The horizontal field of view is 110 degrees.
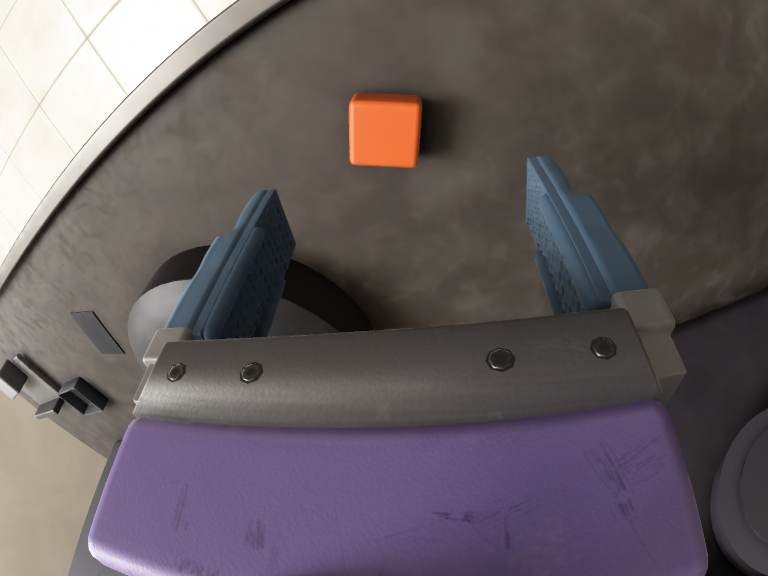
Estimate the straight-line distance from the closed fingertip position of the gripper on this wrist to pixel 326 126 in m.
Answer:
0.15

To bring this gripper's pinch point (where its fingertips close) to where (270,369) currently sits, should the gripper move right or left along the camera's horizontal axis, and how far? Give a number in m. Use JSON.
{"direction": "left", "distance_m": 0.027}

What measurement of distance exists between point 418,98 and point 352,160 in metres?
0.06

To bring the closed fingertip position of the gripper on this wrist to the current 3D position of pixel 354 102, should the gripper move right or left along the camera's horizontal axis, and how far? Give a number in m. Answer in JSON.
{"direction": "left", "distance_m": 0.026}

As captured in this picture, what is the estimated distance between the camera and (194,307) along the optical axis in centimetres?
10.0

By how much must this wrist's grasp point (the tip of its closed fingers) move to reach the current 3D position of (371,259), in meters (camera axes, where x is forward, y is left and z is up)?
(0.194, 0.018, -0.008)

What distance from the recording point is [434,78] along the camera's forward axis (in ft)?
0.78

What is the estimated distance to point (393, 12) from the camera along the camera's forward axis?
8.24 inches

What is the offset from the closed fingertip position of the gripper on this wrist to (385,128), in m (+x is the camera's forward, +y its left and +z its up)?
(0.089, 0.006, 0.068)

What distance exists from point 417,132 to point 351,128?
42 millimetres

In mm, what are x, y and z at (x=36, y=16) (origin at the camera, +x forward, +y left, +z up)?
(595, 934, 730)

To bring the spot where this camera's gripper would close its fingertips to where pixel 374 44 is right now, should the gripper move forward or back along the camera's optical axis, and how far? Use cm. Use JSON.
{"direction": "forward", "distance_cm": 7.5}

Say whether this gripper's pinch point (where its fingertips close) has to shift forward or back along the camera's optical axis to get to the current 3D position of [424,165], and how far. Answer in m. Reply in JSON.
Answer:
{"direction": "forward", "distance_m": 0.132}

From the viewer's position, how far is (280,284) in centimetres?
14.1

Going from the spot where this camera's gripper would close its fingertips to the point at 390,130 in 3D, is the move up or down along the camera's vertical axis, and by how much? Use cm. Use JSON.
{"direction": "up", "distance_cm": 6.7}

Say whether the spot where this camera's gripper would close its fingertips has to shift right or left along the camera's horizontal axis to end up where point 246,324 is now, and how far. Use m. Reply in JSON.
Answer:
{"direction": "left", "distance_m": 0.050}

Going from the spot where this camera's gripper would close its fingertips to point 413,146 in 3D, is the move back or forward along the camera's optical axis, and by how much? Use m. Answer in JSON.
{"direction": "forward", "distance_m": 0.097}

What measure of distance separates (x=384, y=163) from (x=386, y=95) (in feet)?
0.15

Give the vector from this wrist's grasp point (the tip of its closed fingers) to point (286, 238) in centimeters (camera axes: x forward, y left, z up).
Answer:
(0.4, 4.6, -1.4)

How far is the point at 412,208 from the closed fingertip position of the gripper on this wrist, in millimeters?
161
